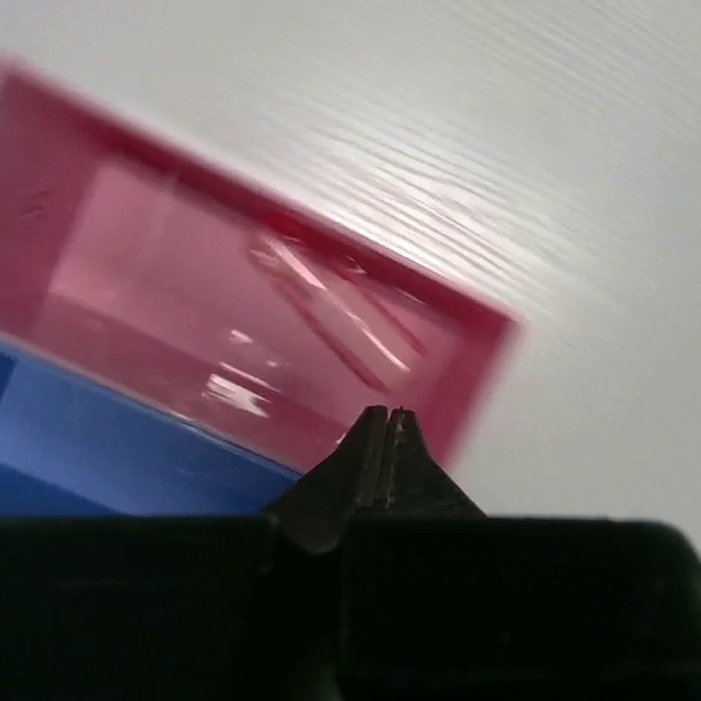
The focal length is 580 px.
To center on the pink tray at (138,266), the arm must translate left.
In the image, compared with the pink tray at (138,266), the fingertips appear lower.
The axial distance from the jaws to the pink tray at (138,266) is 4in.
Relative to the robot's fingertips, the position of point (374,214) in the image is higher.
